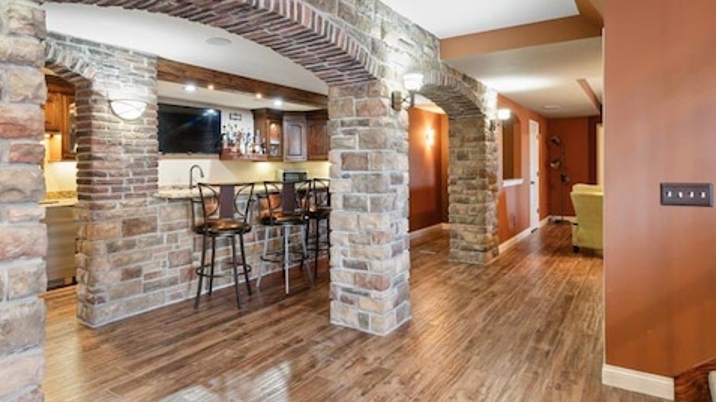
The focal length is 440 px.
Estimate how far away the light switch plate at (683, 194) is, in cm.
237.5
